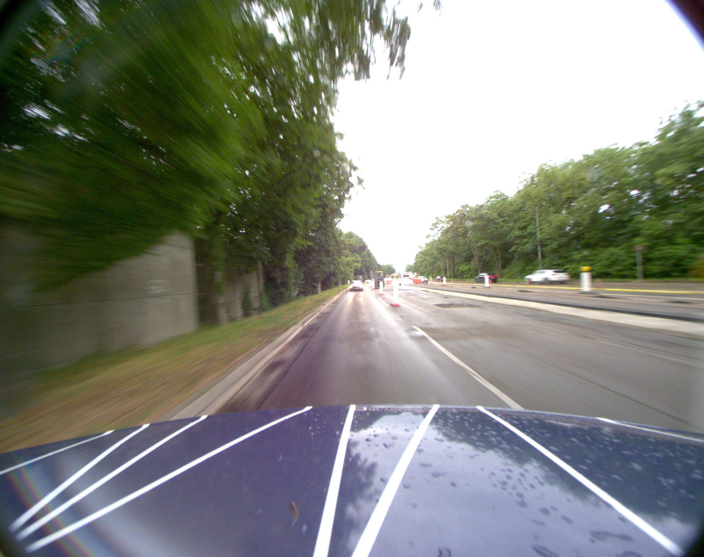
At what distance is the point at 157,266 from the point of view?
23.0 feet

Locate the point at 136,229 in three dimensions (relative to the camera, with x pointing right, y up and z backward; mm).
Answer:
(-5692, 1345, -6482)

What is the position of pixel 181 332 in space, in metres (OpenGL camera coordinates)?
(-5.36, -1.58, -7.69)

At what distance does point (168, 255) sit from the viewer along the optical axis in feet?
24.2

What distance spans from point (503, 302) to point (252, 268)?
13511 millimetres

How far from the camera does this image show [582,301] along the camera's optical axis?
454 inches

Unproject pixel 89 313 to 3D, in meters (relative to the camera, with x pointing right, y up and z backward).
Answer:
(-6.11, -0.75, -5.73)

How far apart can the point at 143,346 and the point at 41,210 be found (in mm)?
4462

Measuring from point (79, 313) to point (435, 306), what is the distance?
13610 mm

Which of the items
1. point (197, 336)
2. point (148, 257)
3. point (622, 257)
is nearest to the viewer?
point (148, 257)

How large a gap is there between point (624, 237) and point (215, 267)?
36799 millimetres

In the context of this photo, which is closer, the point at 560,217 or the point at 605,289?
the point at 605,289

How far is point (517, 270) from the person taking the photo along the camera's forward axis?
38.5 meters

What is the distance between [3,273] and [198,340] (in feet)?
16.0

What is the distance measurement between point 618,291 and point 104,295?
23.5m

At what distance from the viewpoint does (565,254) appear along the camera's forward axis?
28.7 metres

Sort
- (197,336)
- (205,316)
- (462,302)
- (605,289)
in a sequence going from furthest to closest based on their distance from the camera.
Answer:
(605,289)
(462,302)
(205,316)
(197,336)

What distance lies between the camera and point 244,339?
21.7 ft

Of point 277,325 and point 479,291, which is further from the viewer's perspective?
point 479,291

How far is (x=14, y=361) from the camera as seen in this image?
277 cm

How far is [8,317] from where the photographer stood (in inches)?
105

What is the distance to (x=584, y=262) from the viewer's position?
87.0ft

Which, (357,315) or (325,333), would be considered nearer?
(325,333)
